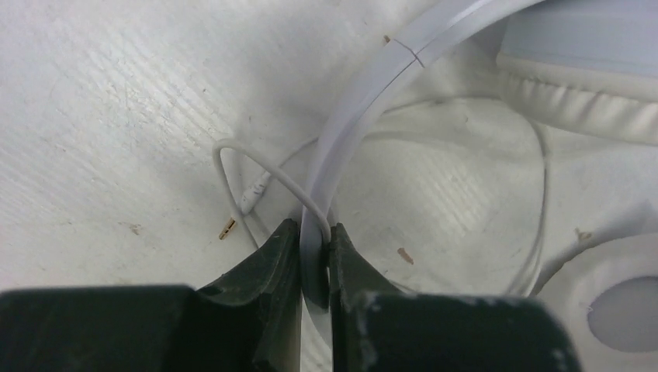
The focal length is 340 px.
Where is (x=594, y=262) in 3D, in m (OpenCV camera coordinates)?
(0.134, 0.036, 0.166)

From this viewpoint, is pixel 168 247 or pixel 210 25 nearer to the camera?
pixel 210 25

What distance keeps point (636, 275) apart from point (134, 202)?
23.9 cm

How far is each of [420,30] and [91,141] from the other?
12.7cm

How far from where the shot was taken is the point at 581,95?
96 mm

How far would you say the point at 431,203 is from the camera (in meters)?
0.153

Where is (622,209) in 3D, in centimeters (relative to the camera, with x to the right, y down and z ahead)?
(14.6, 1.0, 16.4)

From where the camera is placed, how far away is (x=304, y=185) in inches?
5.42

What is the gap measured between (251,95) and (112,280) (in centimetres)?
11.0

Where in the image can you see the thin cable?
[257, 159]

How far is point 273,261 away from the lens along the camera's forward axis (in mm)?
95

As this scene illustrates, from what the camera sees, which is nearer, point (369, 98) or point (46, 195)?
point (369, 98)

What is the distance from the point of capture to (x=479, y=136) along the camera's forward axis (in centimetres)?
14.1

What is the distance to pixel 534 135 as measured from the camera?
0.143m

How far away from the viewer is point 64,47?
4.50 inches

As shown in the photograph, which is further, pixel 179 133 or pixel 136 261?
pixel 136 261

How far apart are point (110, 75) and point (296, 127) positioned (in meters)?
0.069

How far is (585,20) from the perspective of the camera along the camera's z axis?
0.091 m
